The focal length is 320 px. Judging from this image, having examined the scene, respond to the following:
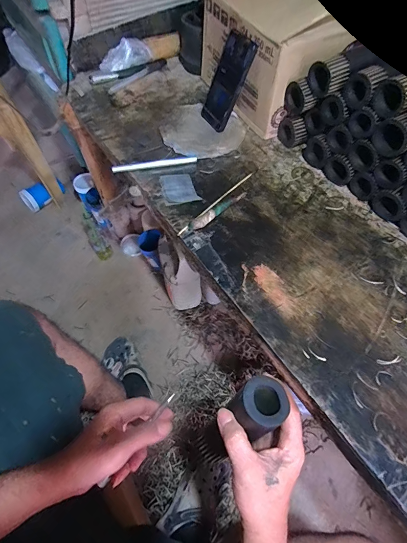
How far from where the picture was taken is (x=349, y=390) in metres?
0.410

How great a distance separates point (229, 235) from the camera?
1.765 feet

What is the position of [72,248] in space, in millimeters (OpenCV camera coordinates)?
(-474, -84, 1153)

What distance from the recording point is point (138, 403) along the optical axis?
398 mm

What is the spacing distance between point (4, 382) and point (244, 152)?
57.2 centimetres

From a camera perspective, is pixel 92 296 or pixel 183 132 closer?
pixel 183 132

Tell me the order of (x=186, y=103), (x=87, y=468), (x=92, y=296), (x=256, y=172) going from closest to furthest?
(x=87, y=468), (x=256, y=172), (x=186, y=103), (x=92, y=296)

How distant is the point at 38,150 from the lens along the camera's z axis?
1.080m

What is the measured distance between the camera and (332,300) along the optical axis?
47.9 cm

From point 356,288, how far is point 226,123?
1.388 ft

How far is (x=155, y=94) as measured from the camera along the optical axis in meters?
0.734

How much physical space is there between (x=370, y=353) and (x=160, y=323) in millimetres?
683

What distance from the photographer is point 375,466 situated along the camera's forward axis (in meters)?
0.365

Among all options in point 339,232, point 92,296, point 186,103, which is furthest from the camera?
point 92,296

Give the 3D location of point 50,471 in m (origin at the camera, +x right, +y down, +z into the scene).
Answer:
(-0.154, 0.202, 0.323)

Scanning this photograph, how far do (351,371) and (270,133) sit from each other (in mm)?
487

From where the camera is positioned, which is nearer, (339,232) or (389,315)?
(389,315)

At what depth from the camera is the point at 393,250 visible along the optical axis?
1.742 feet

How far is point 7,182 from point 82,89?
2.583 ft

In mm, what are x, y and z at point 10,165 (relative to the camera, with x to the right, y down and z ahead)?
(-806, -444, 1336)

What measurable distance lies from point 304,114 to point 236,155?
0.481 feet

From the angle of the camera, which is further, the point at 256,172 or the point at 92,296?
the point at 92,296

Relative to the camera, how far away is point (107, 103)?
2.313 feet
